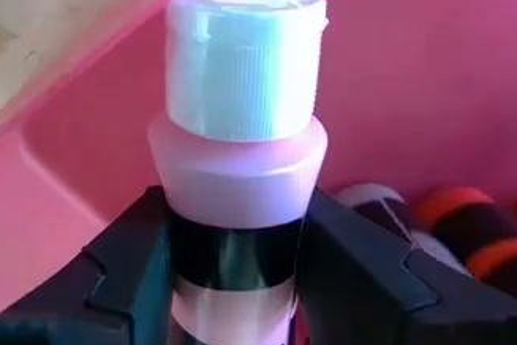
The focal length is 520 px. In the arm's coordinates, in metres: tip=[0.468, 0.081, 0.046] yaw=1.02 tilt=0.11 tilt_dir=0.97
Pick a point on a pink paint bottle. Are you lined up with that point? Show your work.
Pink paint bottle: pixel (236, 135)
Spot straight below the gripper: (242, 212)
Error right in the image ≈ -0.004 m
Error up in the image ≈ 0.024 m
Image right, in the arm's axes = (cos(yaw), sin(yaw)) = (cos(1.02), sin(1.02)) = (0.523, 0.852)
Image up, in the arm's axes = (-sin(yaw), cos(yaw)) = (-0.852, 0.523)
Move = error right × image right + error up × image up = -0.004 × (0.523, 0.852) + 0.024 × (-0.852, 0.523) = (-0.023, 0.009) m
New position = tip + move = (0.468, 0.081) + (-0.023, 0.009) = (0.445, 0.090) m
Length of the move = √((-0.023)² + 0.009²) = 0.025 m
Lined up (within 0.02 m)? 0.025 ≥ 0.02, so no
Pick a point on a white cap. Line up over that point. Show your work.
White cap: pixel (247, 24)
Spot straight below the gripper: (242, 212)
Error right in the image ≈ -0.004 m
Error up in the image ≈ 0.042 m
Image right, in the arm's axes = (cos(yaw), sin(yaw)) = (cos(1.02), sin(1.02)) = (0.523, 0.852)
Image up, in the arm's axes = (-sin(yaw), cos(yaw)) = (-0.852, 0.523)
Move = error right × image right + error up × image up = -0.004 × (0.523, 0.852) + 0.042 × (-0.852, 0.523) = (-0.038, 0.019) m
New position = tip + move = (0.468, 0.081) + (-0.038, 0.019) = (0.430, 0.100) m
Length of the move = √((-0.038)² + 0.019²) = 0.042 m
Lined up already (within 0.02 m)? 0.042 ≥ 0.02, so no
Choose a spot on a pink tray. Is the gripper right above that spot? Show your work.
Pink tray: pixel (478, 86)
Spot straight below the gripper: (242, 212)
Error right in the image ≈ 0.087 m
Error up in the image ≈ 0.010 m
Image right, in the arm's axes = (cos(yaw), sin(yaw)) = (cos(1.02), sin(1.02)) = (0.523, 0.852)
Image up, in the arm's axes = (-sin(yaw), cos(yaw)) = (-0.852, 0.523)
Move = error right × image right + error up × image up = 0.087 × (0.523, 0.852) + 0.010 × (-0.852, 0.523) = (0.037, 0.079) m
New position = tip + move = (0.468, 0.081) + (0.037, 0.079) = (0.505, 0.160) m
Length of the move = √(0.037² + 0.079²) = 0.087 m
Lined up (within 0.02 m)? 0.087 ≥ 0.02, so no
